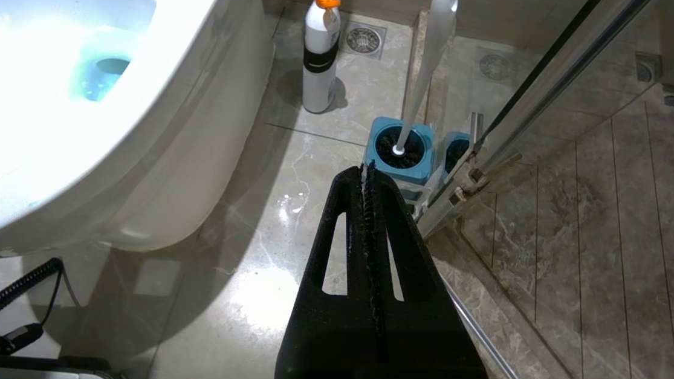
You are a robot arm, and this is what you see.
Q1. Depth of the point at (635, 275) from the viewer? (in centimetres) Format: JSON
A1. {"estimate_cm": 73.8}

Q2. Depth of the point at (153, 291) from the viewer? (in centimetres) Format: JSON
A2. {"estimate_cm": 66.4}

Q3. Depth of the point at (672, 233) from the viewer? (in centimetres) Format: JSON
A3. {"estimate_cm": 79.1}

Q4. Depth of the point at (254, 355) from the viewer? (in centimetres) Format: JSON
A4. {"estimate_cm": 63.4}

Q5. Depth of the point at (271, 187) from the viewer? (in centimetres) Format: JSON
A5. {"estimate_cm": 75.8}

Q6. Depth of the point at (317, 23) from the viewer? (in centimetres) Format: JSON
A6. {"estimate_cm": 63.5}

